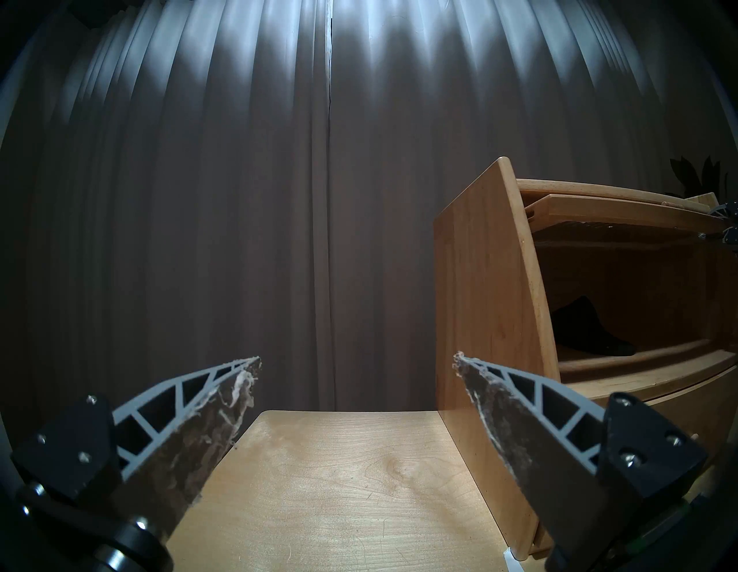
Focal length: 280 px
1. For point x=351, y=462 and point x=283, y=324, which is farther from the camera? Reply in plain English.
Measured from the camera, the farther of point x=351, y=462 and point x=283, y=324 is point x=283, y=324.
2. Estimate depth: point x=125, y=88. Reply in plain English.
By my estimate, point x=125, y=88 is 113.8 cm from the camera.
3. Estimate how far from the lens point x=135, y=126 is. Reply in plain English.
The camera sees point x=135, y=126 at a depth of 111.5 cm.
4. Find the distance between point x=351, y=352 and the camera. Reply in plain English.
By my estimate, point x=351, y=352 is 108.0 cm from the camera.
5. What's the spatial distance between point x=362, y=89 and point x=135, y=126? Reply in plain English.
The real-world distance between point x=362, y=89 and point x=135, y=126 is approximately 109.2 cm.
